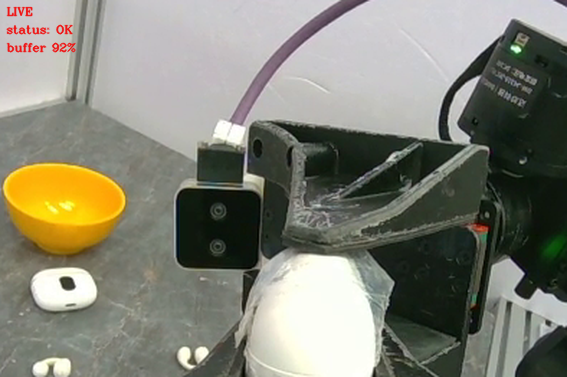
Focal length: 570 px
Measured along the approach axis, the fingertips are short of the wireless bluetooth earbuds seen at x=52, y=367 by fourteen centimetres.
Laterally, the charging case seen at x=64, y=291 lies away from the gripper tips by twenty-two centimetres to the left.
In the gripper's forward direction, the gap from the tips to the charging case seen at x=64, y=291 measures twenty-one centimetres.
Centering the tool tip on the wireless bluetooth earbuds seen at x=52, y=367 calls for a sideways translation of twenty-one centimetres to the left.
